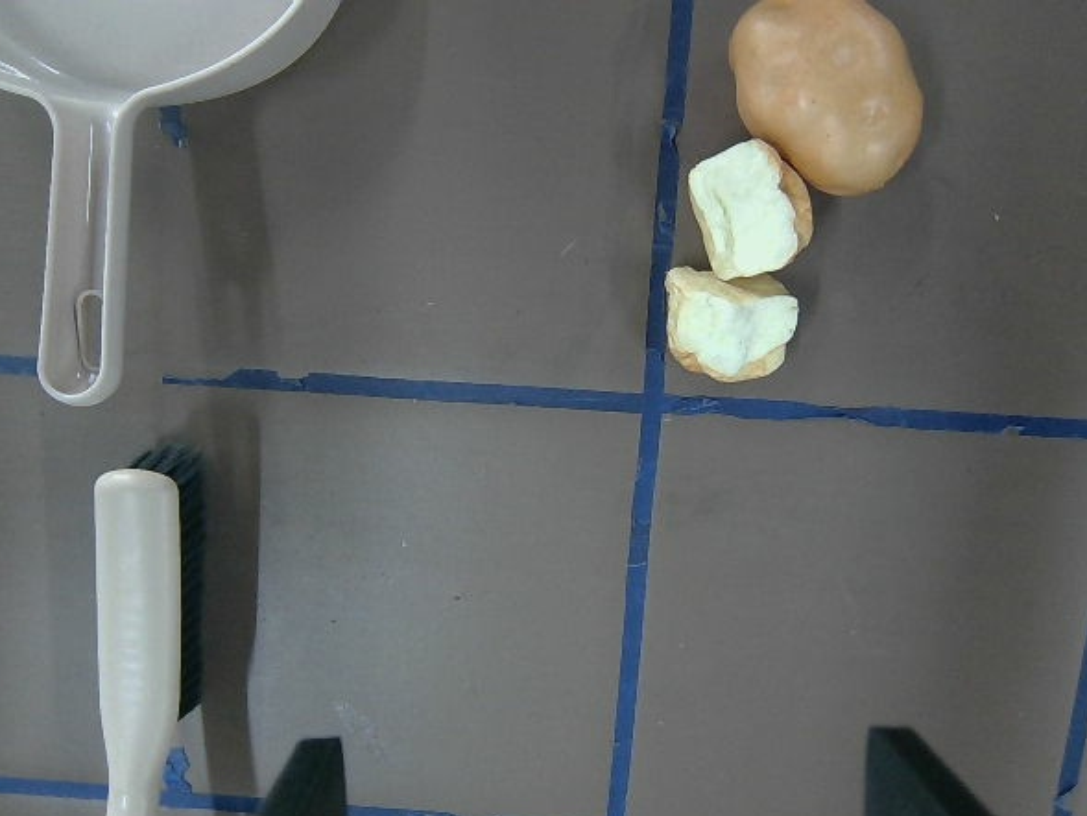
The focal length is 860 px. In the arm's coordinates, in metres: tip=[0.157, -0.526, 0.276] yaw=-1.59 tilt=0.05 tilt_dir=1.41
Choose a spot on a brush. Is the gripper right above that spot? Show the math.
Brush: at (148, 503)
Spot straight below the gripper: (585, 498)
Error right in the picture ≈ -0.203 m
Error up in the picture ≈ 0.009 m
Picture right, in the arm's axes = (cos(yaw), sin(yaw)) = (cos(-1.59), sin(-1.59)) = (-0.019, -1.000)
Picture up, in the arm's axes = (-sin(yaw), cos(yaw)) = (1.000, -0.019)
Move = error right · picture right + error up · picture up = -0.203 · (-0.019, -1.000) + 0.009 · (1.000, -0.019) = (0.013, 0.203) m
Goal = tip + move = (0.157, -0.526) + (0.013, 0.203) = (0.170, -0.323) m
Length of the move = √(0.013² + 0.203²) = 0.203 m
Lined up (within 0.02 m)? 0.203 ≥ 0.02, so no
